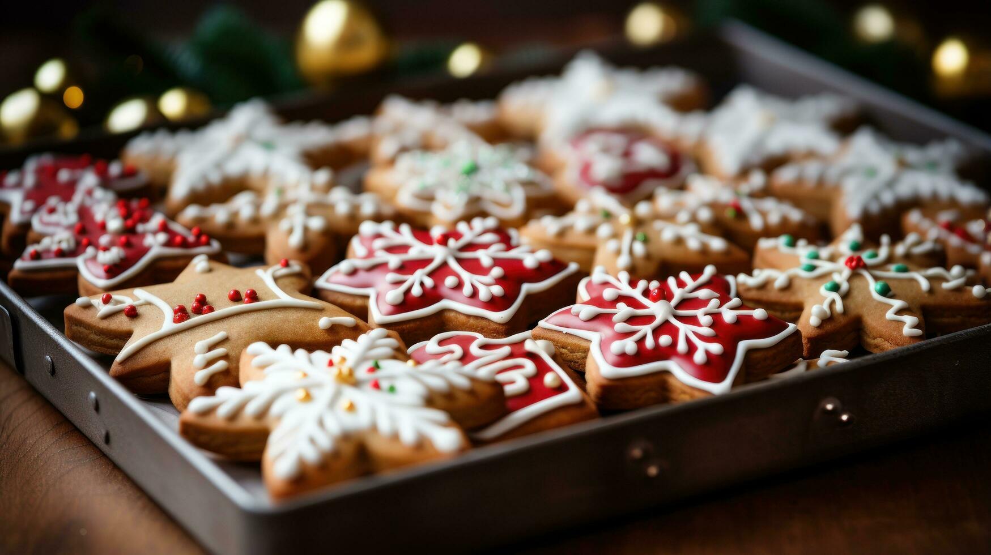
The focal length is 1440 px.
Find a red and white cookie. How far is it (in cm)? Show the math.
Position in the image: (666, 339)
Opposite edges: (533, 335), (801, 341)
Span in pixels = sqrt((801 - 533)^2 + (341 - 335)^2) = 268 px
Physical span: about 7.5 cm
Distance from the camera = focal length * physical span / span in pixels = 1440 * 7.5 / 268 = 40.3 cm
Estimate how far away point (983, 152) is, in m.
0.552
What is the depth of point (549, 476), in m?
0.353
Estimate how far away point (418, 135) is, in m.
0.562
